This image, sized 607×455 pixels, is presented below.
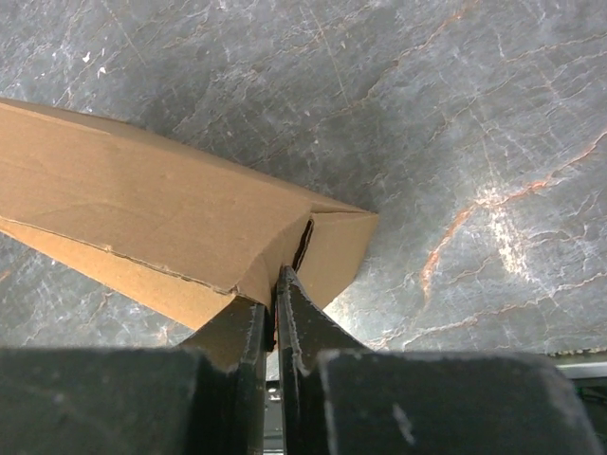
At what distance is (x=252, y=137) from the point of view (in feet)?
1.149

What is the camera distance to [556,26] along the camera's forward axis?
0.898 feet

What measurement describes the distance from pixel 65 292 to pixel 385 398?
1.648 feet

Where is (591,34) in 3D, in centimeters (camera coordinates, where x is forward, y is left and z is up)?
(26.9, -18.1, 12.1)

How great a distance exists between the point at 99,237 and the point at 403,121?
24.0 cm

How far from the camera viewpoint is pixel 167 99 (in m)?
0.373

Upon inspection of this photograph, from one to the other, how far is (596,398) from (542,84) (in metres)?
0.205

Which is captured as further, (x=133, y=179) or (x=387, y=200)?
(x=387, y=200)

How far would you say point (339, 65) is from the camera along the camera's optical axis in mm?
320

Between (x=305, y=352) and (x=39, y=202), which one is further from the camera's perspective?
(x=39, y=202)

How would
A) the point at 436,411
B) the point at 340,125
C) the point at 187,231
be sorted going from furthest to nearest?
the point at 340,125, the point at 187,231, the point at 436,411

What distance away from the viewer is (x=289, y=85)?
13.18 inches

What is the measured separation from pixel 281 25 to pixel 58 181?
240 millimetres

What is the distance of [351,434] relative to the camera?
0.099 feet

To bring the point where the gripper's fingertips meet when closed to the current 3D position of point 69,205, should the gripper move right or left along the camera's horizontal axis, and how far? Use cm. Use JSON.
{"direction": "left", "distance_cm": 7.7}

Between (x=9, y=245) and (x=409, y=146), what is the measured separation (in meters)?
0.468

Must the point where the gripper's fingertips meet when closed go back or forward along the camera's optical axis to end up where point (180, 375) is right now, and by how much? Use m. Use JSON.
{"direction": "back", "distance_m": 0.117}

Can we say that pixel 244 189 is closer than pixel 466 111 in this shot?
Yes

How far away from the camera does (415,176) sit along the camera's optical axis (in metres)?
0.312

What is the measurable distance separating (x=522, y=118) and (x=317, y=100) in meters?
0.146

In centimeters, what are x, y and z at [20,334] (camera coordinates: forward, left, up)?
(48.2, 35.1, -13.2)

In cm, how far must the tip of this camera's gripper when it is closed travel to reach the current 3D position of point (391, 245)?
19.2

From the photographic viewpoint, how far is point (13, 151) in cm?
17.3

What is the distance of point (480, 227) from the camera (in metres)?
0.302

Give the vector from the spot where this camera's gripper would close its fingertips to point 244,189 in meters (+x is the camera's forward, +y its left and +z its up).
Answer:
(0.004, 0.011, 0.032)

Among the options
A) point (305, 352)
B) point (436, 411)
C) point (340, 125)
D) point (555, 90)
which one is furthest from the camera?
point (340, 125)

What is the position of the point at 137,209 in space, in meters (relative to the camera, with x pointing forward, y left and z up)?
(0.146, 0.060, 0.006)
